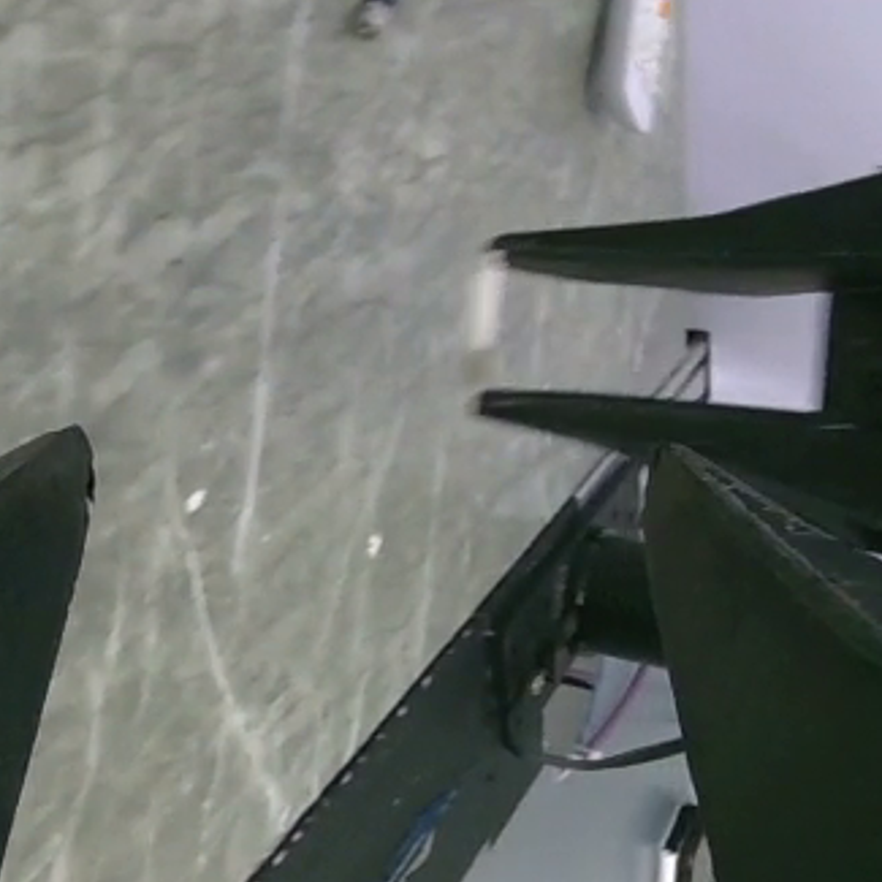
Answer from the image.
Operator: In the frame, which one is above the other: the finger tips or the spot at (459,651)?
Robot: The finger tips.
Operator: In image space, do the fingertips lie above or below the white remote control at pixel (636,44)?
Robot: Below.
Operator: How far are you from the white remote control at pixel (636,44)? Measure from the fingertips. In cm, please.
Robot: 43.4 cm.
